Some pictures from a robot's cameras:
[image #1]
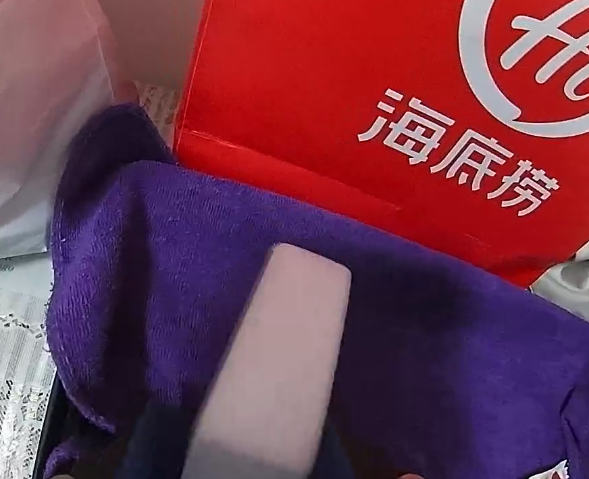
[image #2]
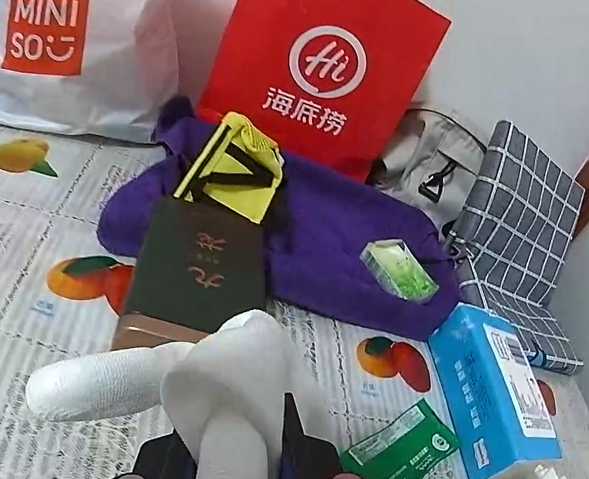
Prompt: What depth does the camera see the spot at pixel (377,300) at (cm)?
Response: 34.7

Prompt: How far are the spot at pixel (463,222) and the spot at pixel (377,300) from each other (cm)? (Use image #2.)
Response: 22.8

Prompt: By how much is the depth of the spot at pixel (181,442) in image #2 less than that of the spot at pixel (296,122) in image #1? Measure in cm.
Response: 6.8

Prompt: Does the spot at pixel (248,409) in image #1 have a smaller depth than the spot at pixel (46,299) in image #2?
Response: Yes

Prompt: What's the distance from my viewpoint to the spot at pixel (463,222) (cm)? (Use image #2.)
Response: 50.4

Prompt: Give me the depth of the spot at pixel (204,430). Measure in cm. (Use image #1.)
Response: 9.3

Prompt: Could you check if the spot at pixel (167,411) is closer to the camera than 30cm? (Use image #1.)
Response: Yes

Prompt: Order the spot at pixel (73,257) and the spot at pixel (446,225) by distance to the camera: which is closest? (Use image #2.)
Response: spot at pixel (73,257)

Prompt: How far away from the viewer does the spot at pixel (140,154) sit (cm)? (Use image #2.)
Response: 41.4

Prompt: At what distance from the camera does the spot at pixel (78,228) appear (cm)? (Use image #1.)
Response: 14.0

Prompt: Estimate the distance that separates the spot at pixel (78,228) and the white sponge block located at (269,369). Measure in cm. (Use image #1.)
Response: 9.0

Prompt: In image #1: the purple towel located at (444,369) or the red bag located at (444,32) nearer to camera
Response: red bag

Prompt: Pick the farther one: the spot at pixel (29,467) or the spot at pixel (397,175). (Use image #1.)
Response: spot at pixel (397,175)

